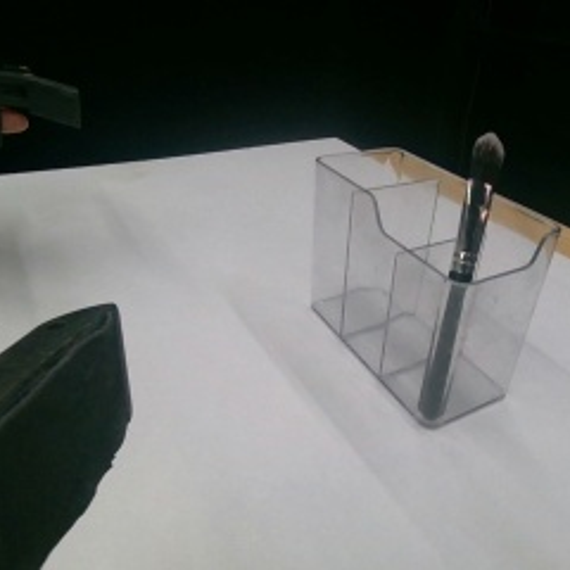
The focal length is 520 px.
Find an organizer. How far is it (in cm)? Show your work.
Location: (407, 229)
Edge pixels: (379, 378), (446, 172)
Apparent size = sqrt((446 - 379)^2 + (378 - 172)^2) = 217 px
Real size: about 12.1 cm
Distance = focal length * real size / apparent size = 520 * 12.1 / 217 = 29.0 cm
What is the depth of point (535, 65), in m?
1.586
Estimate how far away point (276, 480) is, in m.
0.231
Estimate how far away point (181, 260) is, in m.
0.391
